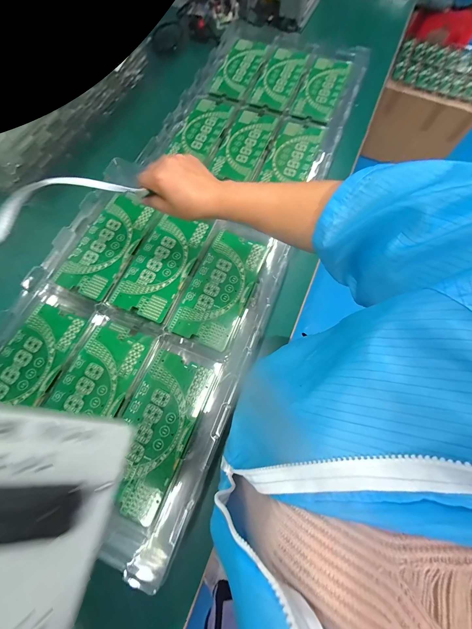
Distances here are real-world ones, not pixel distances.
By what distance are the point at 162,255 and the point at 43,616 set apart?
480mm

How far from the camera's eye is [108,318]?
1.608 ft

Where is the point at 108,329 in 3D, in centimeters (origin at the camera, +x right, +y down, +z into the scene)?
(-24.1, 2.7, 47.9)

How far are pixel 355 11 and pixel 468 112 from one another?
0.644m

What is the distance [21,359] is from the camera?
44.9 cm

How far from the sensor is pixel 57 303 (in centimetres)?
50.8

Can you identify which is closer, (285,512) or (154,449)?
(285,512)

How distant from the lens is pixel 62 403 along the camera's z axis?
1.376 ft

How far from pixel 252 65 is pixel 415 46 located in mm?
1079

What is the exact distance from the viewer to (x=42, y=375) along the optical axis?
0.443m

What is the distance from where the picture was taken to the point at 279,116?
0.676 metres

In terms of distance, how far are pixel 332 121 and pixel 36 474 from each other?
0.872 m

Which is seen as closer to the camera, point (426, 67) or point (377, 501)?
point (377, 501)

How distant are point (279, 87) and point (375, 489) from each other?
3.048 ft

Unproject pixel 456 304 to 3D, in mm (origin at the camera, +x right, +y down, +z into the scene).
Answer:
(123, -5, 142)

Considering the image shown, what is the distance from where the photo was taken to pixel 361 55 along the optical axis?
2.425 ft

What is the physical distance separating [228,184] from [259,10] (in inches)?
42.48

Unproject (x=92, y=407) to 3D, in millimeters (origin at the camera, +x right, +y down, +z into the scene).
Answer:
(-238, 155, 422)

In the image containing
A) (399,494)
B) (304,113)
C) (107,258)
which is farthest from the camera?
(304,113)

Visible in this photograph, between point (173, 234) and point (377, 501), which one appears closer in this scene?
point (377, 501)

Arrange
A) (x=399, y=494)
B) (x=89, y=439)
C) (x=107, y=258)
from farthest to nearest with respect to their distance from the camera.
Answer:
(x=107, y=258) > (x=89, y=439) > (x=399, y=494)

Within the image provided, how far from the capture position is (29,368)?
1.462 feet

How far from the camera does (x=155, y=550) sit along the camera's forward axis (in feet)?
1.183
